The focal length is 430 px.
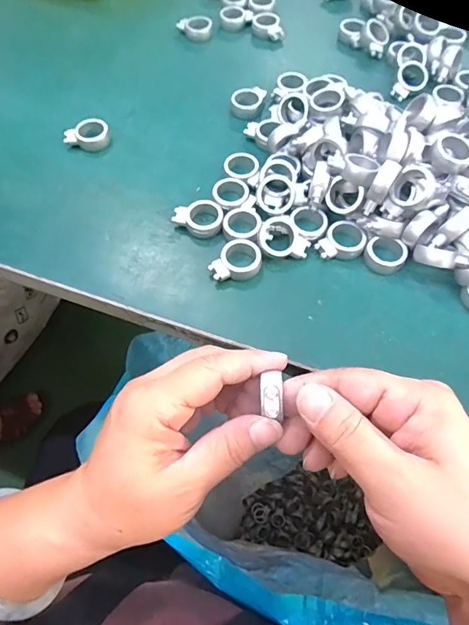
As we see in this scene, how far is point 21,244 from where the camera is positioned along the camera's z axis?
11.44 inches

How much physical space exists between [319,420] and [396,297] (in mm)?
118

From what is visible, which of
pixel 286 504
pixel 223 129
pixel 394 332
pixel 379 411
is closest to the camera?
pixel 379 411

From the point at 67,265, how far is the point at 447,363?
242mm

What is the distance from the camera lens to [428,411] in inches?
6.86

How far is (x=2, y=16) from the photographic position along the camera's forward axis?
1.408 ft

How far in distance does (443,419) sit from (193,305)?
153mm

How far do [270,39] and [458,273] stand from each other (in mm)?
291

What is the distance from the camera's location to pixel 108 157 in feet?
1.104

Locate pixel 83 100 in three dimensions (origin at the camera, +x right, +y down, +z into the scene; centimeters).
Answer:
(-12.7, -17.8, 36.4)

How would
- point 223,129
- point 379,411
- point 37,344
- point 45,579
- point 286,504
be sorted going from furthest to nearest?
point 37,344, point 286,504, point 223,129, point 45,579, point 379,411

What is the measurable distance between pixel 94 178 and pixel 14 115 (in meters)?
0.104

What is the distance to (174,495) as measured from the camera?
195mm

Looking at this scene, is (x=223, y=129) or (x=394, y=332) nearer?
(x=394, y=332)

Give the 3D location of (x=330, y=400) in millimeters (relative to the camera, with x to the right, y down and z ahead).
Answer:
(42, 38, 188)

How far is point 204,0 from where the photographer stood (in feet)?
1.458

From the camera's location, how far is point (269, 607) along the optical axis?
0.912 feet

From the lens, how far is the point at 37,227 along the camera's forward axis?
29.6 centimetres

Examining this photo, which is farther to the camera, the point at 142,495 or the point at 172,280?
the point at 172,280

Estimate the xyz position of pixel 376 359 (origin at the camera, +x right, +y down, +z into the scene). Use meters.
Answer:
(0.082, 0.027, 0.250)

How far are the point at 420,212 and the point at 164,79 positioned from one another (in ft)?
0.823

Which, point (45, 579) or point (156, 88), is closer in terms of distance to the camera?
point (45, 579)

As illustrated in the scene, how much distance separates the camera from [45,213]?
30.2cm
